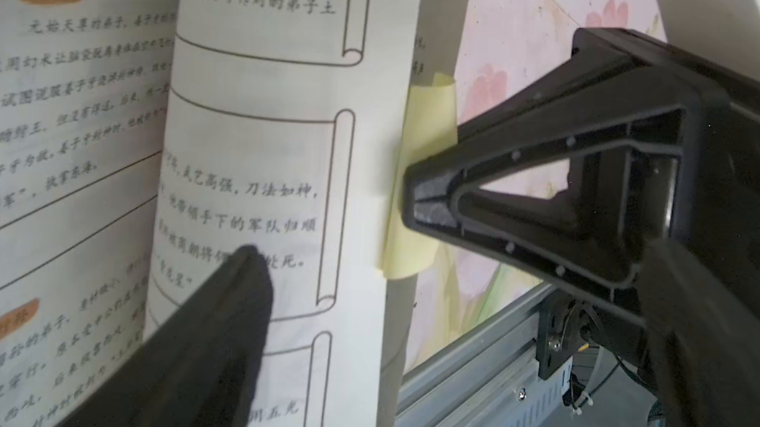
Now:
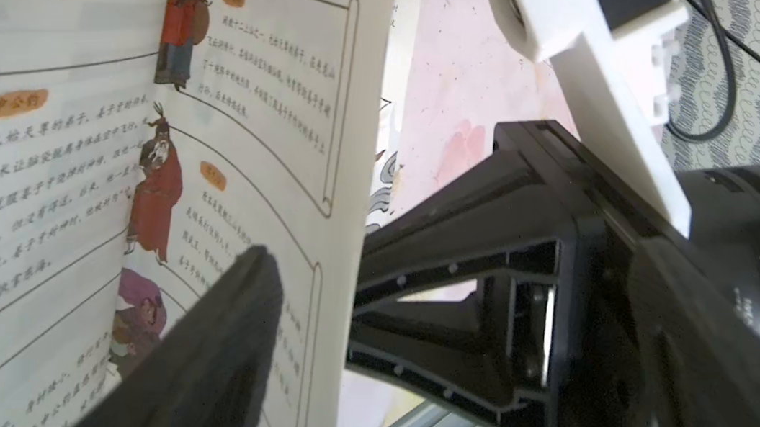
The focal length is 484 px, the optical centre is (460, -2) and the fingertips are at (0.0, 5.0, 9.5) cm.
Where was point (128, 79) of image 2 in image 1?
out of view
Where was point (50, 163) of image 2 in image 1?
[90, 62]
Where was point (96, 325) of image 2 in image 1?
[142, 238]
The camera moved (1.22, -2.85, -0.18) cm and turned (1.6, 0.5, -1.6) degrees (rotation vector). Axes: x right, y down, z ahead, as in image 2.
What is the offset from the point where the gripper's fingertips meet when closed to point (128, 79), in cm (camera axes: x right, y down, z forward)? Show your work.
In image 1: out of view, so can't triangulate
Estimated depth ≈ 18.2 cm
Right of the camera ≈ -12.5 cm
Down from the camera ≈ 2.8 cm
From the fingertips = (right, down, depth) − fingertips = (-12.5, 2.8, 18.2) − (0.0, 5.0, 9.5) = (-12.5, -2.2, 8.7) cm
Between the fingers? no
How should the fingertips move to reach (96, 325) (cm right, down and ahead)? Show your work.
In image 1: (142, 238)
Lens distortion: small
With the camera's turn undone = (142, 238) rotated by (-1.6, -0.5, 1.6) degrees = (124, 247)
Parallax in y = 247 − 325 = -78 px
Pixels from centre = 247 − (-2) = 249 px
Depth = (focal length × move down − pixels from centre × move ahead) ÷ parallax = (484 × (-2.85) − 249 × (-0.18)) ÷ (-78) = (-1379.4 − (-44.82)) ÷ (-78) = -1334.58 ÷ (-78) = 17.1 cm
Right of the camera ≈ -12.9 cm
Down from the camera ≈ 10.8 cm
From the fingertips = (right, down, depth) − fingertips = (-12.9, 10.8, 17.1) − (0.0, 5.0, 9.5) = (-12.9, 5.8, 7.6) cm
Between the fingers? no
